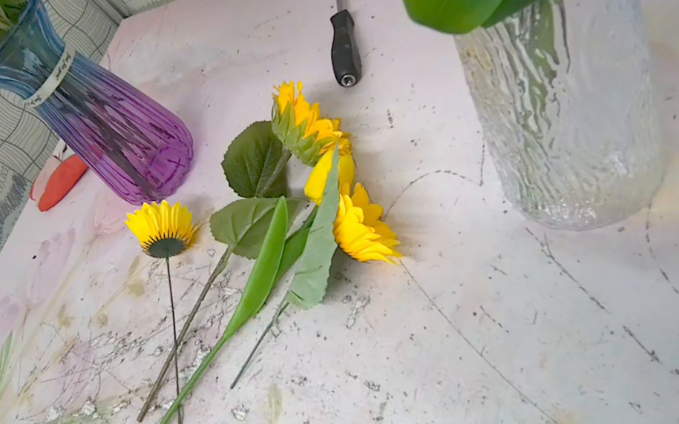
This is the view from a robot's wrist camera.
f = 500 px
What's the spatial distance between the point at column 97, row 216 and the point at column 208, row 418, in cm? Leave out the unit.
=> 32.1
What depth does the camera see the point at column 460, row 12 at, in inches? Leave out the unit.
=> 6.4
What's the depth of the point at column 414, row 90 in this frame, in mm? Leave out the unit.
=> 433
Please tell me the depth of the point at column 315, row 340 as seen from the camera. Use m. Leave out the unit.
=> 0.366
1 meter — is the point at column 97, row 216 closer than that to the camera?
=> Yes
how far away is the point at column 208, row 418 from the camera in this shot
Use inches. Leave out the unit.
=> 14.7
